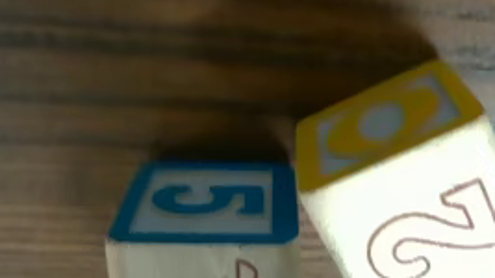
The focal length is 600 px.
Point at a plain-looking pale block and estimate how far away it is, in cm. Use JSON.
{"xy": [406, 195], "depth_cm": 8.9}
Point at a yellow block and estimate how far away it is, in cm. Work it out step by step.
Pixel: (419, 104)
Edges: (297, 160), (464, 84)
Size in the image = sqrt((464 - 297)**2 + (160 - 84)**2) = 183 px
True size ~ 3.0 cm
Depth = focal length * true size / size in the image = 600 * 3.0 / 183 = 9.8 cm
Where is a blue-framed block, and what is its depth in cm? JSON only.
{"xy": [197, 202], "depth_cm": 10.3}
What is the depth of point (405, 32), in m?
0.109
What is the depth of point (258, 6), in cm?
10.7
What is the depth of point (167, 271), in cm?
9.3
